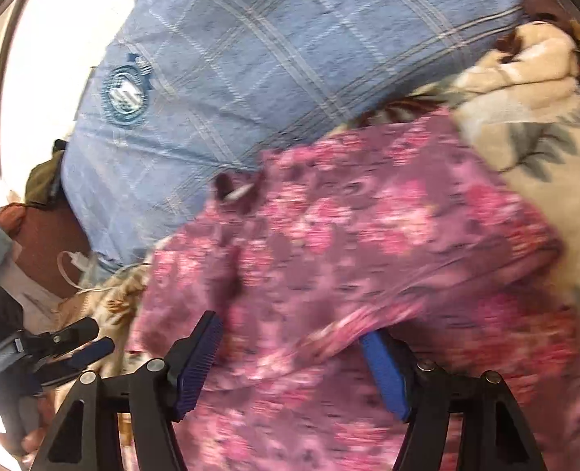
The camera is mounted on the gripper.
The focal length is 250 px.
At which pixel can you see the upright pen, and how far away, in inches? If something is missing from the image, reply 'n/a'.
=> n/a
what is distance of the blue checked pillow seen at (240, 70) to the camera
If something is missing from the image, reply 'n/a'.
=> Approx. 9.9 inches.
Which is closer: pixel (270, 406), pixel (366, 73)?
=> Pixel (270, 406).
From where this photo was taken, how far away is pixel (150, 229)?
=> Approx. 17.2 inches.
